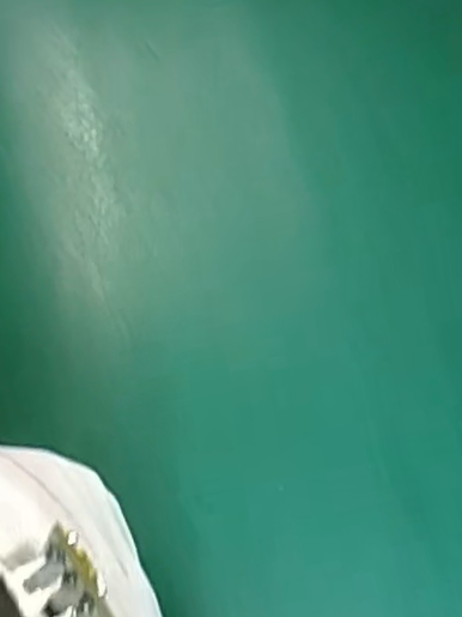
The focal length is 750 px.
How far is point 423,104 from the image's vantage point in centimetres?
47.2

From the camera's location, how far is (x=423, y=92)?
1.535 ft

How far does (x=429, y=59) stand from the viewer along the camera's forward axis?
0.456m

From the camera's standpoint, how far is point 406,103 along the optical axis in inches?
18.47
